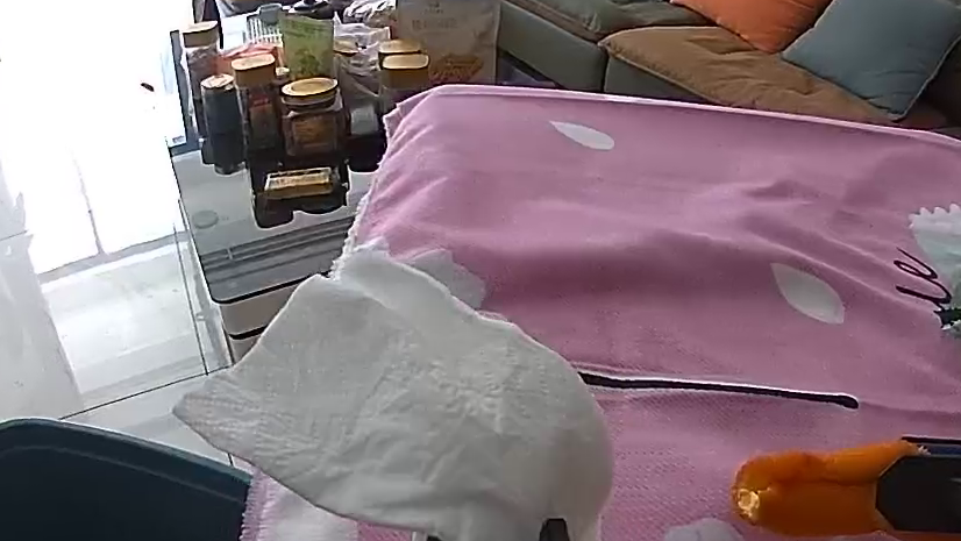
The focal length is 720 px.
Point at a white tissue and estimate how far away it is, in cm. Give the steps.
Location: (397, 405)
Edge pixels: (378, 524), (530, 339)
Span in the image = sqrt((530 - 378)**2 + (524 - 339)**2) = 239 px
Actual span ~ 4.2 cm
Depth = focal length * actual span / span in the image = 720 * 4.2 / 239 = 12.7 cm
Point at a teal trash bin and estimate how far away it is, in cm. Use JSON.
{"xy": [48, 526], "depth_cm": 29.3}
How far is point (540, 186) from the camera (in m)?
0.341
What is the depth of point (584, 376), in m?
0.241
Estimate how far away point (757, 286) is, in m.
0.285
